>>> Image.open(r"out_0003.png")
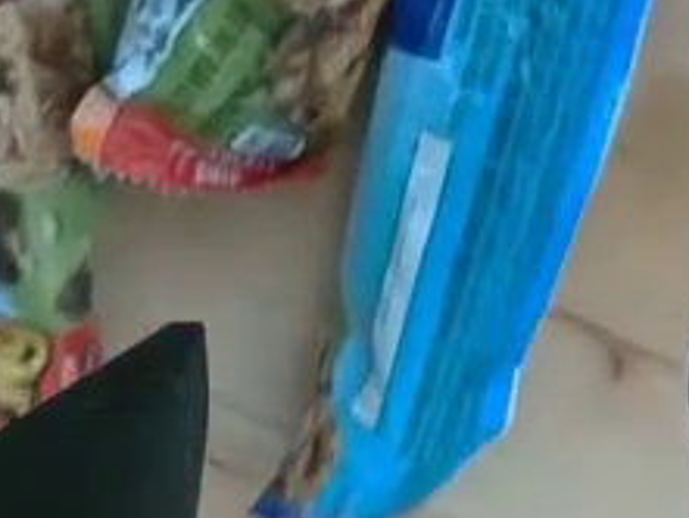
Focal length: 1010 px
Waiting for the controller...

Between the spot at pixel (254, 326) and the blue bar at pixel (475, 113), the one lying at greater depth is the spot at pixel (254, 326).
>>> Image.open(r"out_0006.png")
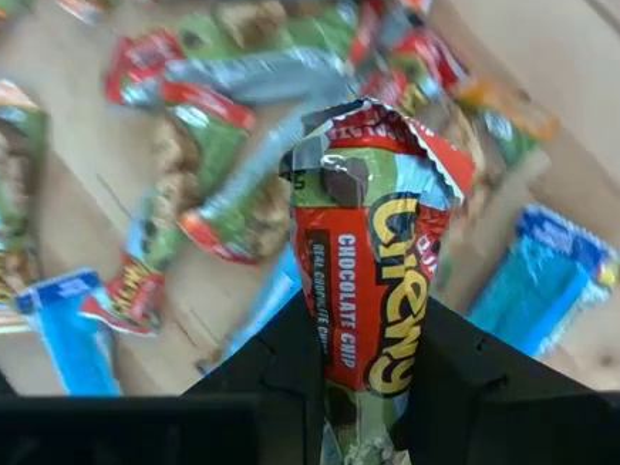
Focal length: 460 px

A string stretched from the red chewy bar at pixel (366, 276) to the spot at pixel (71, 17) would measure 23.7cm.
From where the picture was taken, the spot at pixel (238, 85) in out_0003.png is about 14.2cm away.
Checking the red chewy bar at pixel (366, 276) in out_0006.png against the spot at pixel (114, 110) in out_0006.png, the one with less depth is the red chewy bar at pixel (366, 276) in out_0006.png.
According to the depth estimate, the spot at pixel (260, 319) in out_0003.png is 17.6cm from the camera.
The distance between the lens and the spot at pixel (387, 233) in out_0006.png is 6.9cm.
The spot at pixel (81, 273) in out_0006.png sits 25.5cm from the camera.
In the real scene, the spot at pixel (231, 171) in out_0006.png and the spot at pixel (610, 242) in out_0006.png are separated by 15.7cm, point to point.
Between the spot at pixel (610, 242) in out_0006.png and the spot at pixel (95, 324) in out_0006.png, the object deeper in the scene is the spot at pixel (95, 324) in out_0006.png.
